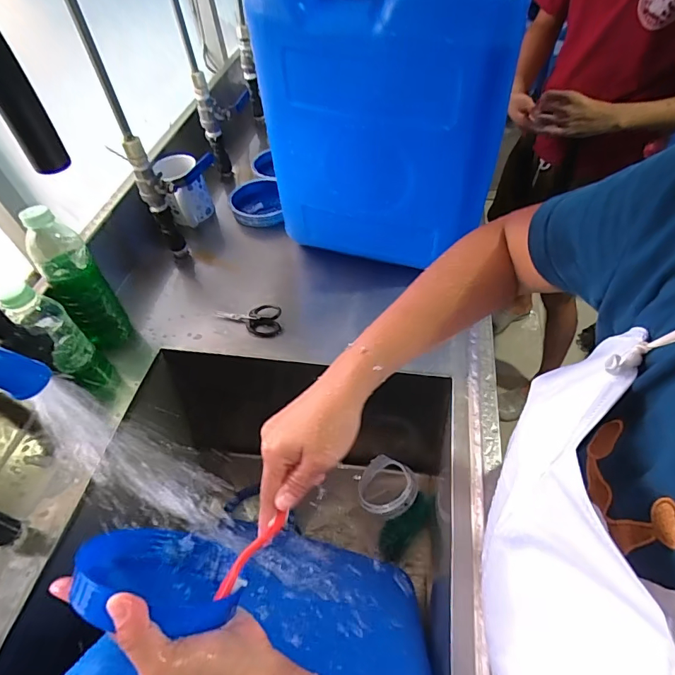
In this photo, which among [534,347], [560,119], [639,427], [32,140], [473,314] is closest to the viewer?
[639,427]

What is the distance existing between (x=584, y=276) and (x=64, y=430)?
24.01 inches

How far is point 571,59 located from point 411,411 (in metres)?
0.865

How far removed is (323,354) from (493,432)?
0.836 ft

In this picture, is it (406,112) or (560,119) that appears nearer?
(406,112)

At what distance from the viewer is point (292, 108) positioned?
55.6 cm

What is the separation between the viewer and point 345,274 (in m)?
0.732

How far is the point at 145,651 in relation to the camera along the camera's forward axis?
0.941 feet

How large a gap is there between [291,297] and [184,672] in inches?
20.17

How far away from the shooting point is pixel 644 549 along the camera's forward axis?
0.664ft

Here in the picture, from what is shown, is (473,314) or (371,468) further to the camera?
(371,468)

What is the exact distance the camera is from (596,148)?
3.123 feet

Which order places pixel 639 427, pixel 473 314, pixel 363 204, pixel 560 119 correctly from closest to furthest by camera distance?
pixel 639 427 < pixel 473 314 < pixel 363 204 < pixel 560 119

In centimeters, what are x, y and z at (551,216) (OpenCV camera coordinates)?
(17.5, -9.9, 33.9)

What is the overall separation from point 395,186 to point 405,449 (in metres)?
0.512

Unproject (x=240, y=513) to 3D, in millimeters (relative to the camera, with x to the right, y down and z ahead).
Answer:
(-177, 329, 854)

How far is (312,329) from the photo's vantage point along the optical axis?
67.8 centimetres

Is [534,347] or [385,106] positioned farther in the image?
[534,347]

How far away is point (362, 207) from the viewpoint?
0.638 metres

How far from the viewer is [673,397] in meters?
0.201

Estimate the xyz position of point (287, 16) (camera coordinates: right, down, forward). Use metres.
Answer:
(-0.056, -0.368, 0.499)

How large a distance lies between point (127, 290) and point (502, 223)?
0.618 metres

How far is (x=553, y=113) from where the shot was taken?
78.7 cm
